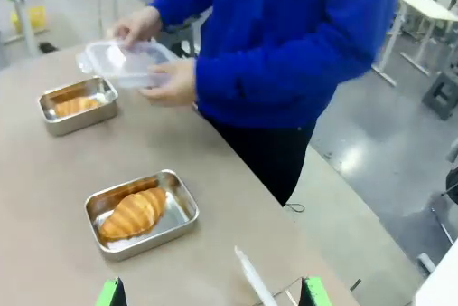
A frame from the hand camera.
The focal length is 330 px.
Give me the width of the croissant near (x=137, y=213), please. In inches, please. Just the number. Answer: 2.9
